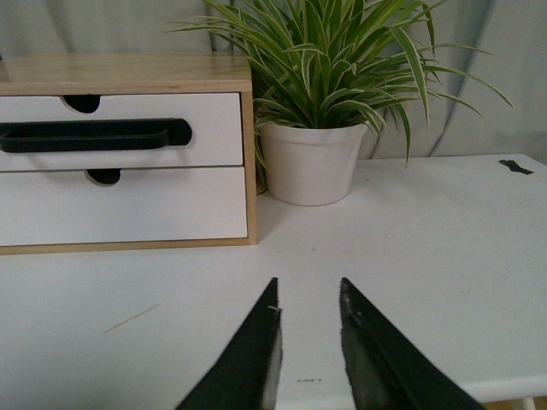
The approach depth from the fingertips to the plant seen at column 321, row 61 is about 14.7 inches.
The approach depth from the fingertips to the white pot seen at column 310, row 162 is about 15.1 inches.
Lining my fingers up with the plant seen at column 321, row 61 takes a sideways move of 1.9 inches to the right.
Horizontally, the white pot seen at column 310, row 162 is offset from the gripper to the right.
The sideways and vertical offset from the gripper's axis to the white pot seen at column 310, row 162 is 1.7 inches to the right and 4.7 inches down.
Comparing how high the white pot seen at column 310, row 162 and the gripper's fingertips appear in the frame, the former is higher.
